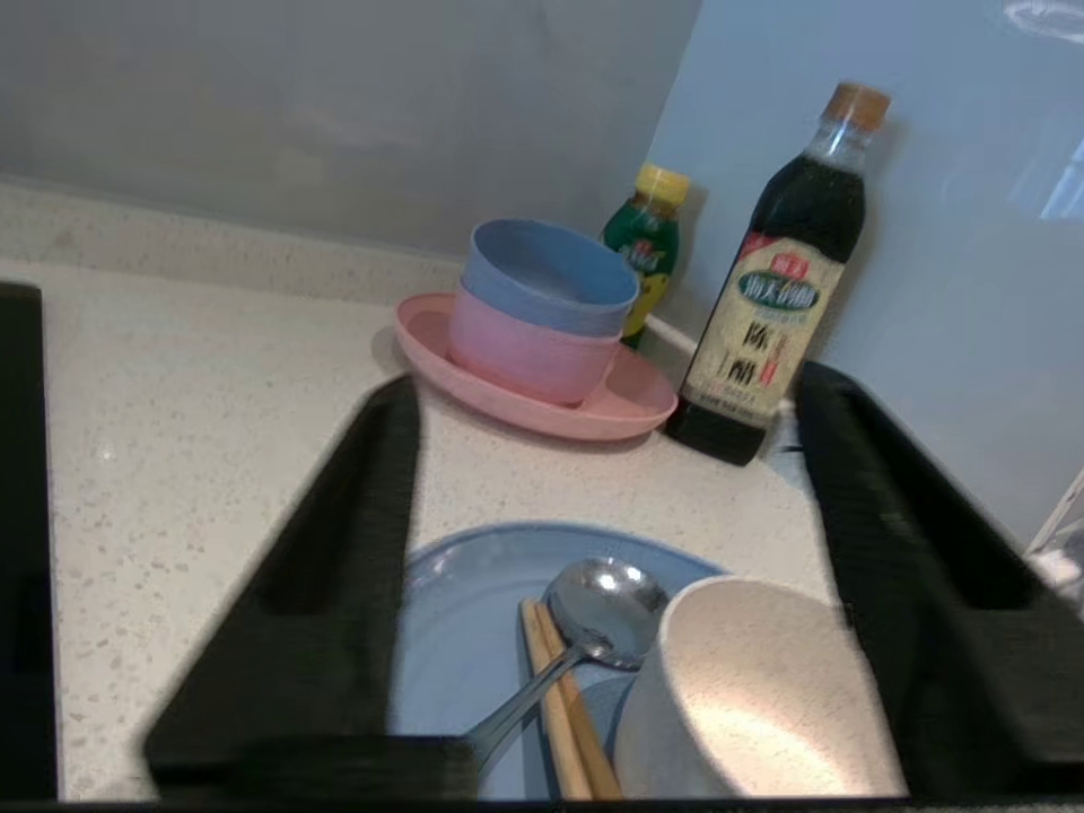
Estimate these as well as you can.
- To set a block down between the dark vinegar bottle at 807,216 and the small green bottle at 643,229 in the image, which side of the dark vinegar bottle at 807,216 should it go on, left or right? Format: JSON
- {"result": "left"}
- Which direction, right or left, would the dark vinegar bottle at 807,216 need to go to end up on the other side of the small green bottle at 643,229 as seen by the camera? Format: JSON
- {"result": "left"}
